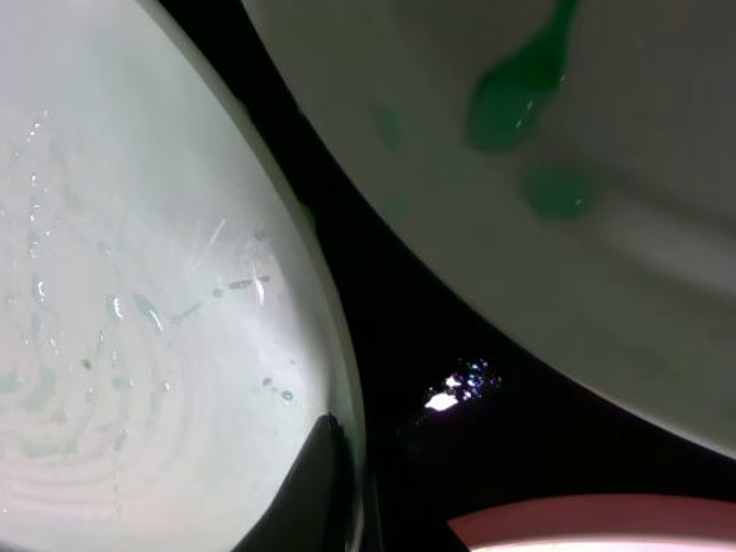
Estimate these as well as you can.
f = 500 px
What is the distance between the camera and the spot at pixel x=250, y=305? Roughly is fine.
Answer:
~0.09 metres.
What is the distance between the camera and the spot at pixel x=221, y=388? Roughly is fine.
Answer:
~0.10 metres.
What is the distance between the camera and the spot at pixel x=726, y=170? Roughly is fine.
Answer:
~0.07 metres.
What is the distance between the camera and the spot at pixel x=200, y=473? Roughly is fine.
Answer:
~0.11 metres.
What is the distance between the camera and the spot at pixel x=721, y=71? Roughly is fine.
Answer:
~0.06 metres.
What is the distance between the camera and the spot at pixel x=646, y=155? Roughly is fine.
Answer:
~0.07 metres.
